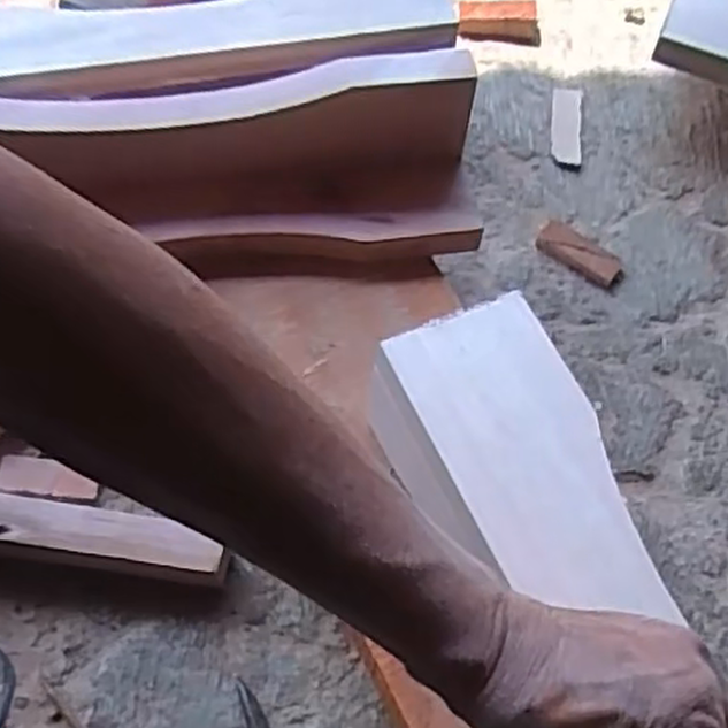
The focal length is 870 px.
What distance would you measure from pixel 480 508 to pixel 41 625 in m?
0.29

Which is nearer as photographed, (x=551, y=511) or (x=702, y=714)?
(x=702, y=714)

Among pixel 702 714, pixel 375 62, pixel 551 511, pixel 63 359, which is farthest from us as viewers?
pixel 375 62

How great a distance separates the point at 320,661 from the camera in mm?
504

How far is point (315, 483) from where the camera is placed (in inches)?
11.00

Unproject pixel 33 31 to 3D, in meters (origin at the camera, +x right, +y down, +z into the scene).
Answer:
(-0.224, -0.223, 0.636)

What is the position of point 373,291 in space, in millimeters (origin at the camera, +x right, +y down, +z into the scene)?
(7, -45, 567)

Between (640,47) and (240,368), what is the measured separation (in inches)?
25.25

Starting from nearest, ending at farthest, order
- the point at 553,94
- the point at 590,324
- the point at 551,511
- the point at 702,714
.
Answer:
the point at 702,714, the point at 551,511, the point at 590,324, the point at 553,94

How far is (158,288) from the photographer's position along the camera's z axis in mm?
257

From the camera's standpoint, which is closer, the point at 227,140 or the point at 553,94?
the point at 227,140

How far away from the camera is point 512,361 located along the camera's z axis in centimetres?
44.3

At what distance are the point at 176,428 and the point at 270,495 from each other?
0.119 ft

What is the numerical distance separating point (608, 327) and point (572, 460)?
24.9 cm

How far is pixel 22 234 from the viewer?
0.763 feet

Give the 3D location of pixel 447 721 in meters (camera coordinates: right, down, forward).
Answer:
(0.043, 0.184, 0.425)

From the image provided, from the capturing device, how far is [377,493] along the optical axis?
29.6 centimetres

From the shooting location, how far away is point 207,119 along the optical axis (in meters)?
0.54

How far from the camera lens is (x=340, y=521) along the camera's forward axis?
0.28 metres

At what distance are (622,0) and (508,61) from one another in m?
0.13

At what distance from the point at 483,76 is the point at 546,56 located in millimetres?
63

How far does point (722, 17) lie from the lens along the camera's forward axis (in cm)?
68.5
